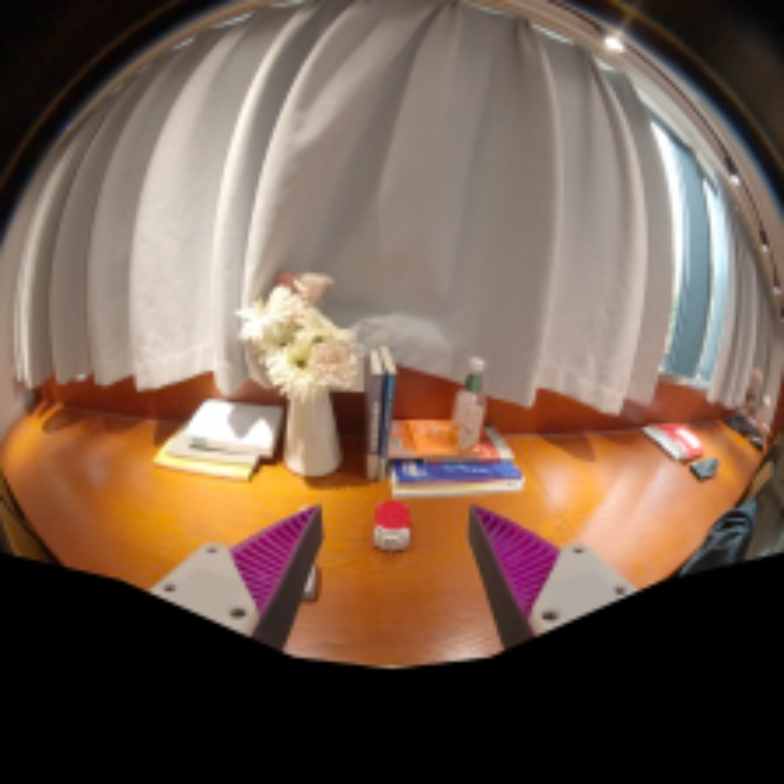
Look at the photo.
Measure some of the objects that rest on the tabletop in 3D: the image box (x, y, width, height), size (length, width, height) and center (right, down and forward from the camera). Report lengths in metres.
1. small red-lidded jar: [374, 500, 36, 50], [0.070, 0.056, 0.055], [-0.001, 0.228, 0.480] m

